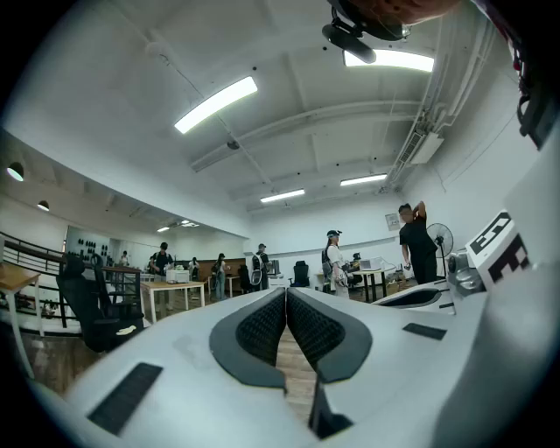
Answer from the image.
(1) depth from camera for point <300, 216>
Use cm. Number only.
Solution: 440
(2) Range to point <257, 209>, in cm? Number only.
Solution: 460
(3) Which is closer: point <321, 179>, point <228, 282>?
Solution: point <321, 179>
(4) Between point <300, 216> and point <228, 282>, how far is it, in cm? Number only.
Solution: 371
